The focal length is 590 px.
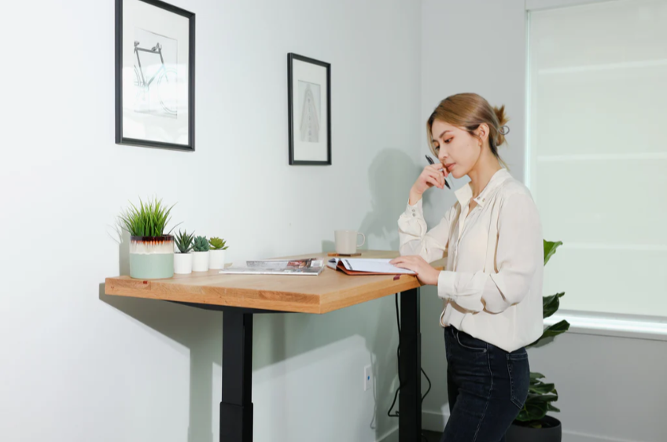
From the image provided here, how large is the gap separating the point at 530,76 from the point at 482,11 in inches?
17.0

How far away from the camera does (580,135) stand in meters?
2.93

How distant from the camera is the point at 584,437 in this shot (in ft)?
9.43

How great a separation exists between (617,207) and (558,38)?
89 centimetres

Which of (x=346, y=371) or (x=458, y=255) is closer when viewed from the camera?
(x=458, y=255)

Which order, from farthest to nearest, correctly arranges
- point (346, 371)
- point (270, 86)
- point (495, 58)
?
point (495, 58), point (346, 371), point (270, 86)

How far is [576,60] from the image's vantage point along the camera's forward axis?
2932 mm

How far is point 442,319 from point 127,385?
86cm

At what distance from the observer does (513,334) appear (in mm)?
1481

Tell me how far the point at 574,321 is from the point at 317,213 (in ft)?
4.88

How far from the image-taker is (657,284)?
9.16ft

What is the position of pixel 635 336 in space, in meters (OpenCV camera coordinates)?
(1.41, 0.54, 2.75)

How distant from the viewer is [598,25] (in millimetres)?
2883

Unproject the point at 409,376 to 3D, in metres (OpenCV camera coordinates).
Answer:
(0.26, 0.54, 2.04)

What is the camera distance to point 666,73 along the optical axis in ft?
9.02

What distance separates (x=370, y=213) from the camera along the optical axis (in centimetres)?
278

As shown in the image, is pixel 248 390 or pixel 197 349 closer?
pixel 248 390

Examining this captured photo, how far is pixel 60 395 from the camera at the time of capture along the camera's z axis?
1379 mm

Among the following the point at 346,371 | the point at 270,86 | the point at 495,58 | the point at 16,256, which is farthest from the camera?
the point at 495,58

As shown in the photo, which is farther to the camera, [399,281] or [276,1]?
[276,1]

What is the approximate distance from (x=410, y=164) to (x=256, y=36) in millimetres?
1374

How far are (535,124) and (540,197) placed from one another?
0.38m

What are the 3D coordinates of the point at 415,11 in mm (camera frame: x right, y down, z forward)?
(445, -1135, 3193)
